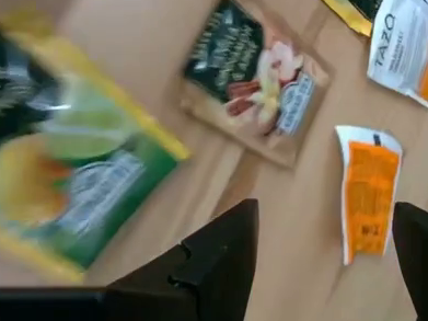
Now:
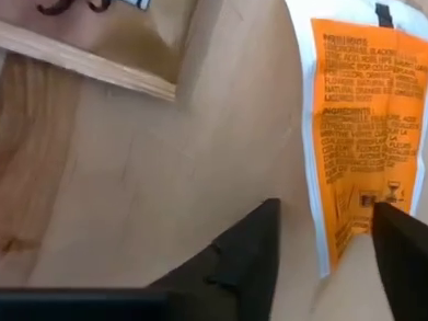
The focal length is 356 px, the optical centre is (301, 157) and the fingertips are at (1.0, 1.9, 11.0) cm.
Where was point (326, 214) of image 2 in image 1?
[348, 232]
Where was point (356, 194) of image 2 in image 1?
[360, 226]
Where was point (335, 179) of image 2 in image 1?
[353, 215]
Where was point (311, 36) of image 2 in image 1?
[348, 148]
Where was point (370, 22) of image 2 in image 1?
[371, 142]
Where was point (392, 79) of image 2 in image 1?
[379, 170]
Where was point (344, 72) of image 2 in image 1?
[360, 165]
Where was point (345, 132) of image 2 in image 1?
[359, 193]
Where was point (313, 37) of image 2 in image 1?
[349, 149]
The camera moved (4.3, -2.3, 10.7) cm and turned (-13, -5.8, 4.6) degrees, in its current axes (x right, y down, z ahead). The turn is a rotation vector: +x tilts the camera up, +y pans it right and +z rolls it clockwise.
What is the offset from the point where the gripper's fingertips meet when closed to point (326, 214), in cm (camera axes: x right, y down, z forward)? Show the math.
In image 1: (348, 232)
Lens distortion: small
Without the rotation = (348, 232) rotated by (13, 5.8, -4.6) degrees = (387, 145)
Parallax in y = 145 - 214 = -69 px
Pixels from centre = 145 - 157 = -12 px
Depth = (focal length * move down - pixels from centre * move ahead) / parallax = (356 * (-2.3) - (-12) * 10.7) / (-69) = (-818.8 - (-128.4)) / (-69) = -690.4 / (-69) = 10.0 cm
Right of the camera = (x - centre x) * depth / focal length = (326 - 301) * 10.0 / 356 = 0.7 cm
Down from the camera = (y - centre y) * depth / focal length = (214 - 157) * 10.0 / 356 = 1.6 cm
From the fingertips = (right, down, depth) - fingertips = (0.7, 1.6, 10.0) - (1.0, 1.9, 11.0) = (-0.3, -0.3, -1.0) cm
Is that point where the fingertips would close? yes
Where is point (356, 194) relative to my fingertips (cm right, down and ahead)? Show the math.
In image 1: (360, 226)
Lens distortion: small
Without the rotation = (360, 226) rotated by (13, 5.8, -4.6) degrees = (399, 139)
Parallax in y = 139 - 194 = -55 px
Pixels from centre = 139 - 157 = -18 px
Depth = (focal length * move down - pixels from centre * move ahead) / parallax = (356 * (-2.3) - (-18) * 10.7) / (-55) = (-818.8 - (-192.6)) / (-55) = -626.2 / (-55) = 11.4 cm
Right of the camera = (x - centre x) * depth / focal length = (356 - 301) * 11.4 / 356 = 1.8 cm
Down from the camera = (y - centre y) * depth / focal length = (194 - 157) * 11.4 / 356 = 1.2 cm
From the fingertips = (right, down, depth) - fingertips = (1.8, 1.2, 11.4) - (1.0, 1.9, 11.0) = (0.8, -0.7, 0.4) cm
Is that point where the fingertips would close? maybe
